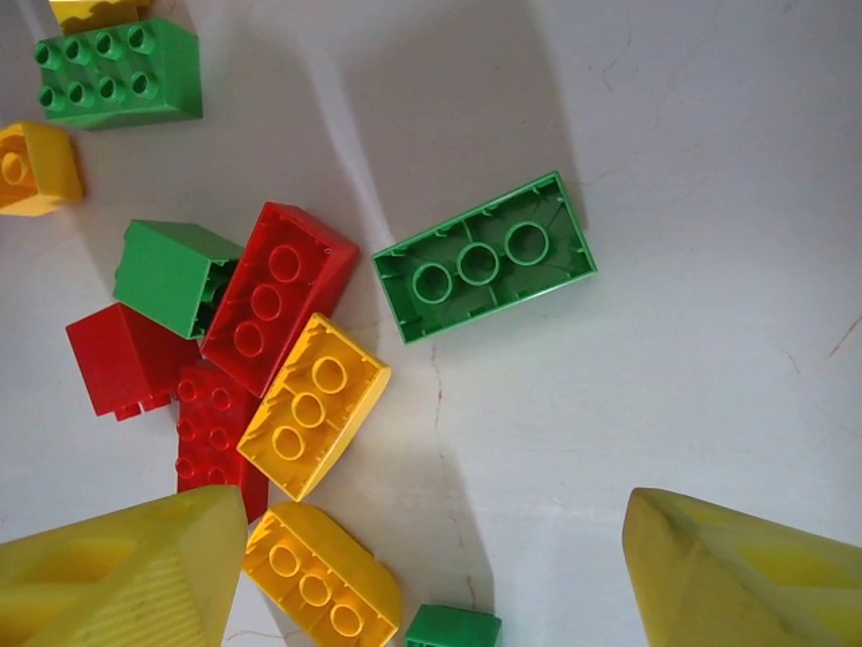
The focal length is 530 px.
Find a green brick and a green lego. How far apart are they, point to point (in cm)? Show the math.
Green brick: pixel (516, 248), depth ≈ 16.2 cm
Green lego: pixel (175, 270), depth ≈ 18.7 cm
Offset across the image ≈ 11.7 cm
Depth offset = 18.7 - 16.2 = 2.5 cm
Straight-line distance = √(offset across the image² + depth offset²) = √(11.7² + 2.5²) = 12.0 cm
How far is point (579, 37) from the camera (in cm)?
16.5
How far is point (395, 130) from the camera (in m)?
0.188
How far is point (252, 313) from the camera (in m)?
0.194
